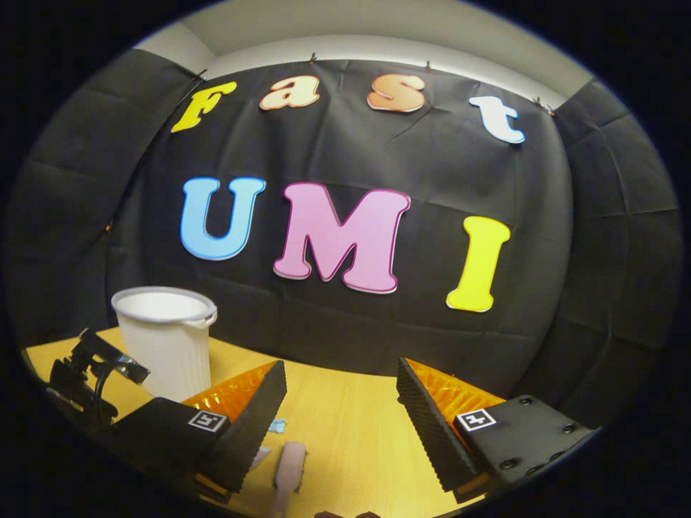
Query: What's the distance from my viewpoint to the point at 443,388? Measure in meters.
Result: 0.090 meters.
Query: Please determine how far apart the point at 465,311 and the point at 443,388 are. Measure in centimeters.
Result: 56.7 centimeters.
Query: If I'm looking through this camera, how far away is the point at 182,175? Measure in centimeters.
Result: 56.6 centimeters.
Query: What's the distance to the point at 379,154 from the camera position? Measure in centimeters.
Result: 57.2 centimeters.
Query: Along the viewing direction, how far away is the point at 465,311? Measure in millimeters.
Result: 570 millimeters.
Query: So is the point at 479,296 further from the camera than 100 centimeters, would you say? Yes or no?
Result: No.
